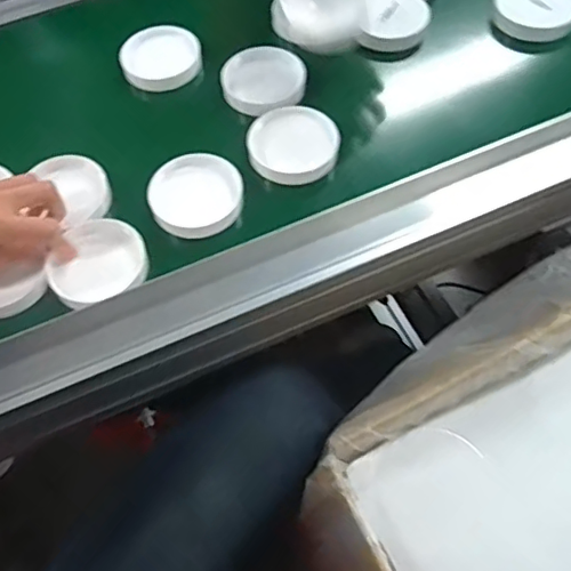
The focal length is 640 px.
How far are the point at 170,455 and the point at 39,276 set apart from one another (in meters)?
0.181

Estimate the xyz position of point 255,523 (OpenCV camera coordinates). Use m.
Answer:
(-0.026, 0.187, 0.527)

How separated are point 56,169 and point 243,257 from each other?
0.195 m

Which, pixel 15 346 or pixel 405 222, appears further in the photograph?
pixel 405 222

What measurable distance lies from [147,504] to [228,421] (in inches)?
3.54

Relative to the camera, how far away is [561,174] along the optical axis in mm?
549

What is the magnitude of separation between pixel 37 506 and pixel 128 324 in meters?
0.842

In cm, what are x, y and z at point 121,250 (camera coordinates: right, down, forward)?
(-13.4, -2.8, 51.2)

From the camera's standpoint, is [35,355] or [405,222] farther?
[405,222]

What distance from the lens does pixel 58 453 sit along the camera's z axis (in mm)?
1187

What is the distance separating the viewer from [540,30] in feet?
2.062

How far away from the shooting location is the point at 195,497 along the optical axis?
0.517 metres

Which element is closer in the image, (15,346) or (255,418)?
(15,346)

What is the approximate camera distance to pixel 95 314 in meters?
0.481

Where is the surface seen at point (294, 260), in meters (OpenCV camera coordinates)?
(0.006, -0.020, 0.507)

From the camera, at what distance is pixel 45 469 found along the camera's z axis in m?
1.187

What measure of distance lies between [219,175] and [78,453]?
32.73 inches

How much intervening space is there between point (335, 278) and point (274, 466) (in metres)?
0.157

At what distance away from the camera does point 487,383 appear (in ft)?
1.526

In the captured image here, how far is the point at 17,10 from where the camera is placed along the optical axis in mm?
676

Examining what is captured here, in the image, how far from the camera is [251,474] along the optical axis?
516mm
